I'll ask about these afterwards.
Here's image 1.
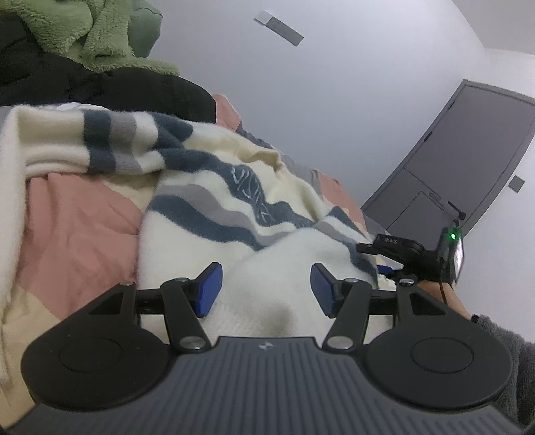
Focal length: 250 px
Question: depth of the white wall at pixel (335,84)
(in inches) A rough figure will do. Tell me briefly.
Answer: Close to 61 in.

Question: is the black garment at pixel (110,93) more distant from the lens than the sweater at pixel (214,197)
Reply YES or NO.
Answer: YES

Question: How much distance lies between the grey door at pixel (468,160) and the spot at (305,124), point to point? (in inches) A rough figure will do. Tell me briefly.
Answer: Roughly 47 in.

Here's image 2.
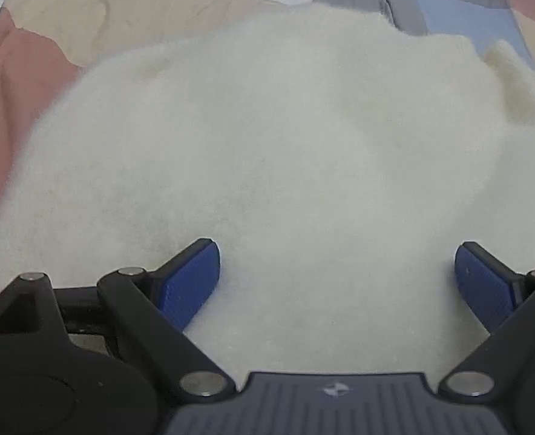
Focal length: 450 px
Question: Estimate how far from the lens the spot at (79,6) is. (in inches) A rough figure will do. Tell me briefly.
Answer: 13 in.

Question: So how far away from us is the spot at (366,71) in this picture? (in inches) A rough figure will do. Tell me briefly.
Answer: Roughly 10 in from the viewpoint.

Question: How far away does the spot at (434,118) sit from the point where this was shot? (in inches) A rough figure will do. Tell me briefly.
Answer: Depth: 9 in.

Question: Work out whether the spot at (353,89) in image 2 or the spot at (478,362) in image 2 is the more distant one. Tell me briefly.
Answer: The spot at (353,89) in image 2, by depth.

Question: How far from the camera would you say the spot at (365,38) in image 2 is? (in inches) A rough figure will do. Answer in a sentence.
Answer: The camera is 11 in from the spot at (365,38) in image 2.

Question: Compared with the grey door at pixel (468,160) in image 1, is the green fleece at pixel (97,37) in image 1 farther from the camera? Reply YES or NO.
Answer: NO

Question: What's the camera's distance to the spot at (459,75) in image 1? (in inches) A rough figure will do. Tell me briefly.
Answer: Estimated at 57 in.

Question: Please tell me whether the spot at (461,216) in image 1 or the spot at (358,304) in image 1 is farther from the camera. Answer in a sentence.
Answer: I'd go with the spot at (461,216) in image 1.

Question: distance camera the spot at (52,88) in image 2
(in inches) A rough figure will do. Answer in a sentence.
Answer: The depth is 10 in.

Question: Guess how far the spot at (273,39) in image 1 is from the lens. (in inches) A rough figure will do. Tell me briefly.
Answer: Roughly 54 in from the viewpoint.

